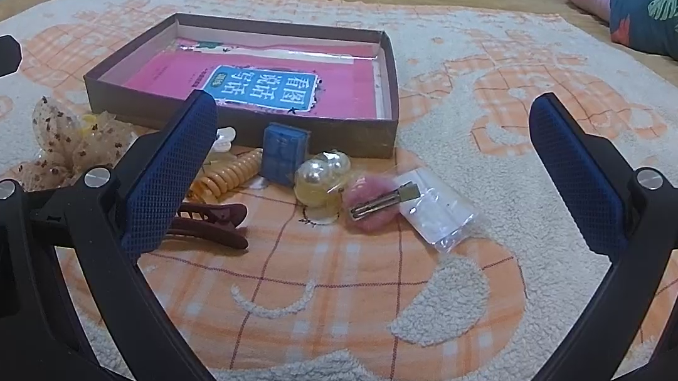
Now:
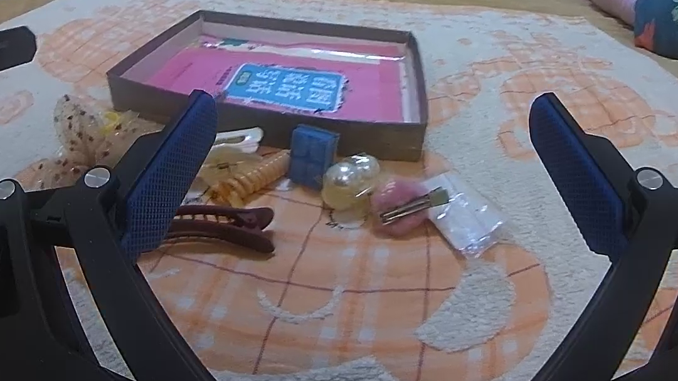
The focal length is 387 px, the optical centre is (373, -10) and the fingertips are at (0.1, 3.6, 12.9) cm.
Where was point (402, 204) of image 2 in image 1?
[372, 199]
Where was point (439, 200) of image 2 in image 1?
[409, 195]
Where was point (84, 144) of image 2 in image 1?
[62, 145]
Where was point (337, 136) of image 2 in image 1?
[308, 134]
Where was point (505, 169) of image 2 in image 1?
[478, 164]
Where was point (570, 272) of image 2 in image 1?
[544, 264]
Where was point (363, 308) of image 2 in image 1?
[335, 303]
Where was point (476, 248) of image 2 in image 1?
[448, 242]
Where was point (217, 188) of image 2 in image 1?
[192, 187]
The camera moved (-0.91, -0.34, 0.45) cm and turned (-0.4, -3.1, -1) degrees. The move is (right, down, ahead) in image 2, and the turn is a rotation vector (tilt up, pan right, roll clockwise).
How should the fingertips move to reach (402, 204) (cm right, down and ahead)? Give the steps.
Same point in image 1: (372, 199)
Lens distortion: too large to triangulate
Estimated depth ≈ 21.5 cm
Right of the camera ≈ 1.8 cm
Down from the camera ≈ 13.4 cm
Offset = (right, down, depth) - fingertips = (1.8, 13.4, 21.5) - (0.1, 3.6, 12.9) = (1.7, 9.8, 8.6) cm
If I closed now, would that point be between the fingertips? no
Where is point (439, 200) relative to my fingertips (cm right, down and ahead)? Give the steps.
Same point in image 1: (409, 195)
Lens distortion: too large to triangulate
Estimated depth ≈ 21.6 cm
Right of the camera ≈ 4.2 cm
Down from the camera ≈ 13.4 cm
Offset = (right, down, depth) - fingertips = (4.2, 13.4, 21.6) - (0.1, 3.6, 12.9) = (4.1, 9.8, 8.7) cm
If I closed now, would that point be between the fingertips? no
